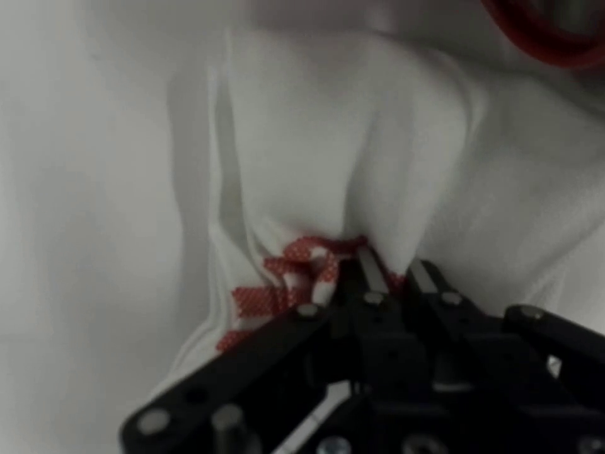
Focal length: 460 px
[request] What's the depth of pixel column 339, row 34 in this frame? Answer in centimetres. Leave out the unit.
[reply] 14.5
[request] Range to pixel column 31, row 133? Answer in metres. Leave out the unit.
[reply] 0.149
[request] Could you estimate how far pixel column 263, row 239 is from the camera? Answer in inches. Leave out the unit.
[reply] 6.1
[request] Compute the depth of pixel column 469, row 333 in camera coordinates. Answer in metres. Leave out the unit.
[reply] 0.108
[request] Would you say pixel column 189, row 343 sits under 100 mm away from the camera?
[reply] No.
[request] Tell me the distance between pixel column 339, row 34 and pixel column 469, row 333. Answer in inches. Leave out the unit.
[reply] 3.8
